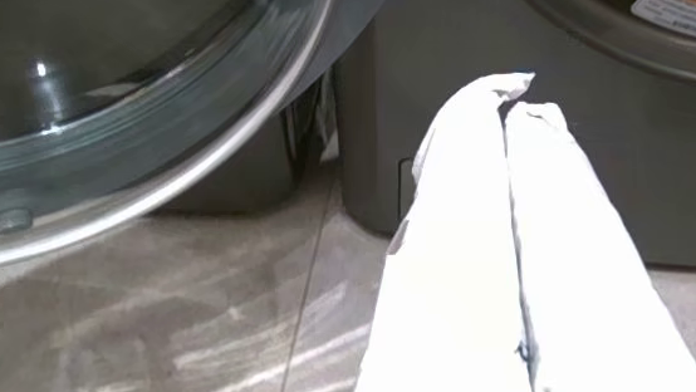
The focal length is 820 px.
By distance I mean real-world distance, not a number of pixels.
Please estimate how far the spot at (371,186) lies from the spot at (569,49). about 26.7 centimeters
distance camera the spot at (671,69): about 61.2 centimeters
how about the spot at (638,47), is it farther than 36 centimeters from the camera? yes
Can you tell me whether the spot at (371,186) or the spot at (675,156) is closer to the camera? the spot at (675,156)
